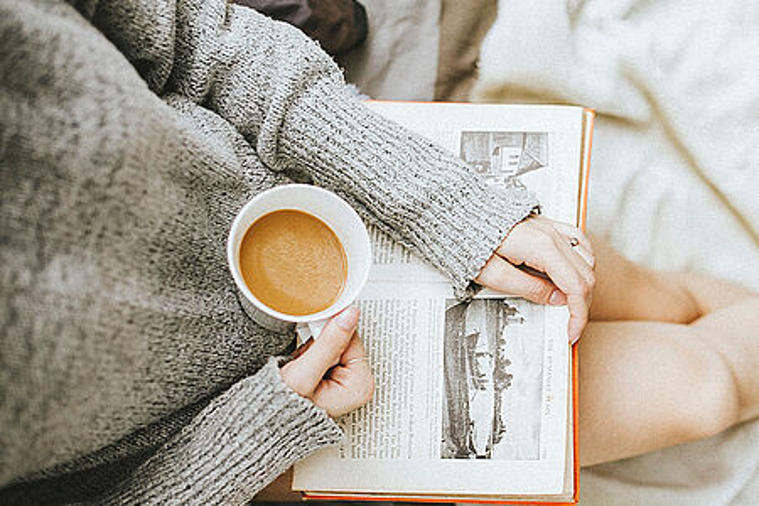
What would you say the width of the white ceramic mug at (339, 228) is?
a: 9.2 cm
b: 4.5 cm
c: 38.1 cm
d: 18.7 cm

a

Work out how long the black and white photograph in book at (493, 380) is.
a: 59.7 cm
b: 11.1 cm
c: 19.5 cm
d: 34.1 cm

b

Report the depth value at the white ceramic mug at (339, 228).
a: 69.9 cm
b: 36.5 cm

a

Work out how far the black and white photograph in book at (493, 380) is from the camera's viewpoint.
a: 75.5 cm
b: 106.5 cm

a

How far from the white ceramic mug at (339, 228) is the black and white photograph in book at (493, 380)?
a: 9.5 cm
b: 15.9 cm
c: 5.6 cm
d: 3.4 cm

b

